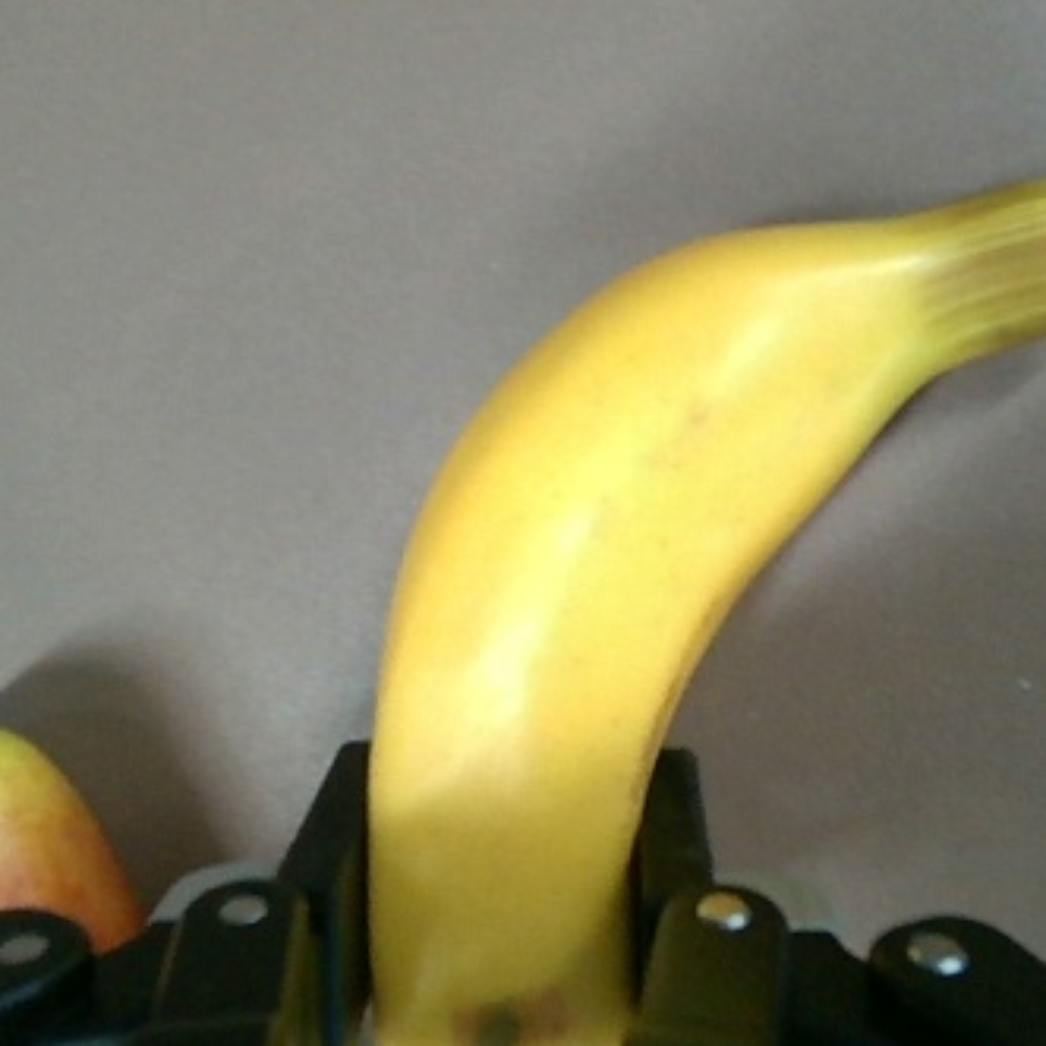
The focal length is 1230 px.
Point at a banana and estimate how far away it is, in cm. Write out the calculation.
Location: (644, 480)
Endpoints: (379, 1013), (897, 219)
Span in pixels = √((897 − 379)² + (1013 − 219)²) = 948 px
Physical span ≈ 10.4 cm
Depth = focal length × physical span ÷ span in pixels = 1230 × 10.4 ÷ 948 = 13.5 cm
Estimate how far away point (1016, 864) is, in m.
0.155
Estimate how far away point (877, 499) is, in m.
0.160
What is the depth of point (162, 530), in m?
0.183
